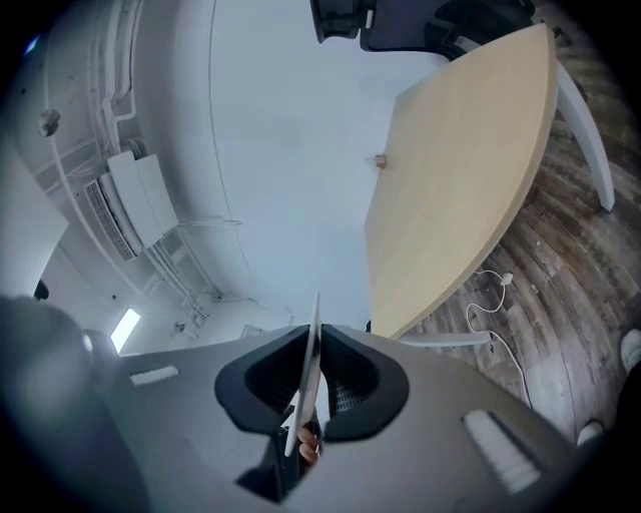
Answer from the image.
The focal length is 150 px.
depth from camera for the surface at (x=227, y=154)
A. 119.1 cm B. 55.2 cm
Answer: A. 119.1 cm
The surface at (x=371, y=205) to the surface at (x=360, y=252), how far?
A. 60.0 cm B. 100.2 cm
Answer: A. 60.0 cm
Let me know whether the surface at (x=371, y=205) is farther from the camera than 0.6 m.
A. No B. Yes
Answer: B. Yes
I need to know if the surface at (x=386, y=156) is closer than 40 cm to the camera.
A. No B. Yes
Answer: A. No
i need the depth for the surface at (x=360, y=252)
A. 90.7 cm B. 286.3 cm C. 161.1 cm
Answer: C. 161.1 cm
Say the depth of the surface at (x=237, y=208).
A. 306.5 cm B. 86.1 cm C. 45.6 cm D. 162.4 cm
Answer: D. 162.4 cm
